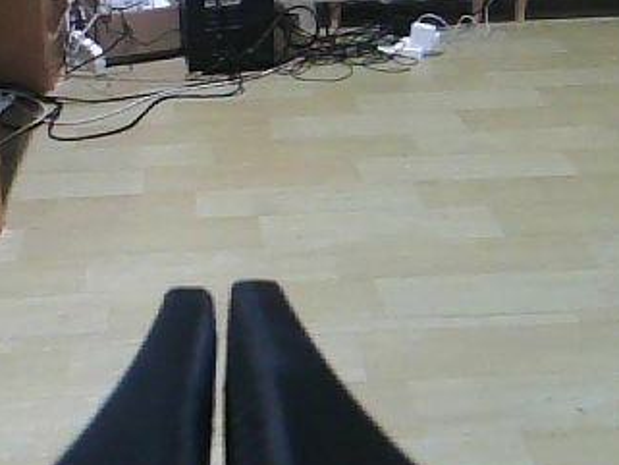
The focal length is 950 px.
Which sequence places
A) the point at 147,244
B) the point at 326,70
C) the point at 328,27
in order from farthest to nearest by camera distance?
the point at 328,27 → the point at 326,70 → the point at 147,244

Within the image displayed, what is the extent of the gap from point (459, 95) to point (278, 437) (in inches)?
99.40

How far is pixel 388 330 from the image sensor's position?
167.9 cm

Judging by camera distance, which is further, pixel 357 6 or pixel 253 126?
pixel 357 6

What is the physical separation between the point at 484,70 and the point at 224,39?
734 millimetres

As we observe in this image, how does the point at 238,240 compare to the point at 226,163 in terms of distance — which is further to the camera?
the point at 226,163

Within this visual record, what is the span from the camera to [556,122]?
2.403m

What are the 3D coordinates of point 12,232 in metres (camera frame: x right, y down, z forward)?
(-0.609, 0.003, 1.933)

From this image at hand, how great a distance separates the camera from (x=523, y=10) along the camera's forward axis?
303.6 cm

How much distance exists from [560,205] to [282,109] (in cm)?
76.3

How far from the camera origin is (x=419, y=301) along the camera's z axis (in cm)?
174.8

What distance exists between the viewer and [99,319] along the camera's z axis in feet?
5.546

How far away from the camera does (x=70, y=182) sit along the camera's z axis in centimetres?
212.0

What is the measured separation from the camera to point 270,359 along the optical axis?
0.323 feet

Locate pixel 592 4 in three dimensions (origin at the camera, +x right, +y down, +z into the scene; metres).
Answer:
(0.932, -0.753, 3.200)

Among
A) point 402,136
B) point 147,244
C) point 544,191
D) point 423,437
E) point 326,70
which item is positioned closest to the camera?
point 423,437

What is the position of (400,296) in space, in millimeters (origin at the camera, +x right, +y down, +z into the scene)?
(160, 112, 1765)

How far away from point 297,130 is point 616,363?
1.011 m

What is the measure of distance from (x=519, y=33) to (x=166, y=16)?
1.085m

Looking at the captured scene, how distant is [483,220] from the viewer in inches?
78.55

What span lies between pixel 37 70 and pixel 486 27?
1.401 metres

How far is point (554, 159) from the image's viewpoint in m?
2.234

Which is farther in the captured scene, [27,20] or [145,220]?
[27,20]
